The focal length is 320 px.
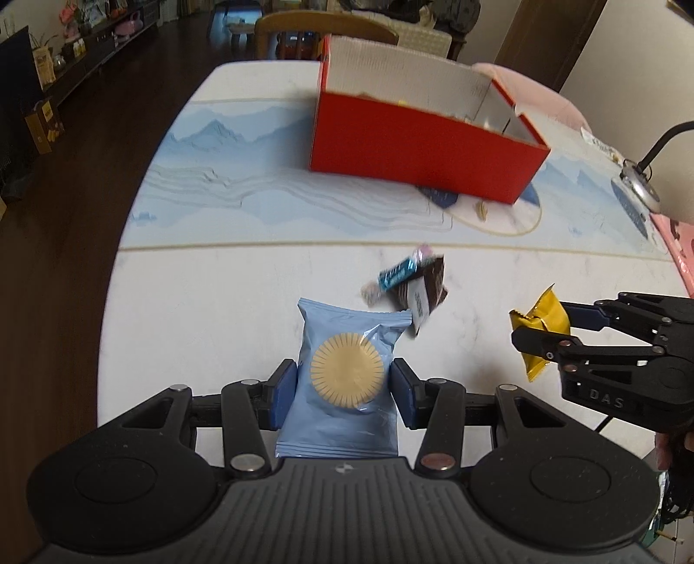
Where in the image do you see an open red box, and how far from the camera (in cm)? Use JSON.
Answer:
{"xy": [416, 147], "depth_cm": 32.4}

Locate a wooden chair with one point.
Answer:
(325, 31)

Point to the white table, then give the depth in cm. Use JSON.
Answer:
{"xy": [208, 295], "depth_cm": 26.1}

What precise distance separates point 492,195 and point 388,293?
0.729 feet

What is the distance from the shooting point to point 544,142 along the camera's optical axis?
1.042ft

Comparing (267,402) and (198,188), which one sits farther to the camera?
(198,188)

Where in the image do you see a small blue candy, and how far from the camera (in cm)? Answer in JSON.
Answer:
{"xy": [397, 273], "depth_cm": 26.6}

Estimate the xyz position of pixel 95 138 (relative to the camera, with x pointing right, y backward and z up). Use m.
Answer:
(-1.517, -1.387, 0.925)

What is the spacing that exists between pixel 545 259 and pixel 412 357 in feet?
0.81

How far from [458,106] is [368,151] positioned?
0.27 meters

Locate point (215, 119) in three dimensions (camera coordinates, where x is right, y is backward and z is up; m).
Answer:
(-0.181, -0.391, 0.242)

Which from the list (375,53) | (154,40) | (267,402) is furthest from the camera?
(154,40)

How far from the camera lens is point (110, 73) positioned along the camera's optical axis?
1.85 meters

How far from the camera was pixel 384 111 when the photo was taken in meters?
0.28

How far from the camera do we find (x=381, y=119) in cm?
29.3

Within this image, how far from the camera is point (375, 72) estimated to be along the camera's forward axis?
422mm

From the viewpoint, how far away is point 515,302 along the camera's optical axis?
0.32m

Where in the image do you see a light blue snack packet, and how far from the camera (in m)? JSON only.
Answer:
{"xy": [347, 403], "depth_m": 0.139}

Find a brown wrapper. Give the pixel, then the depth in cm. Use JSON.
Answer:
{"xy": [429, 288], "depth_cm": 25.9}

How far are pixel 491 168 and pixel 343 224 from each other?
195 millimetres

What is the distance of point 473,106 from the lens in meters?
0.46

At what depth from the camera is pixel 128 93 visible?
1685 millimetres

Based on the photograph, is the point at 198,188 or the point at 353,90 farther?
the point at 353,90
